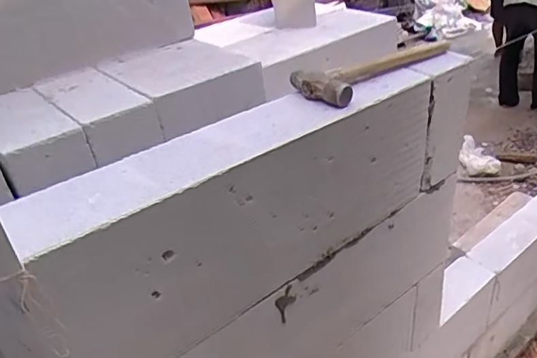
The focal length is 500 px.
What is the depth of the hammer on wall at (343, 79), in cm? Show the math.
Edges: (288, 80), (450, 44)
Actual span ≈ 22.2 cm
Span in pixels = sqrt((450 - 288)^2 + (80 - 44)^2) = 166 px
Depth = focal length * actual span / span in pixels = 500 * 22.2 / 166 = 66.9 cm
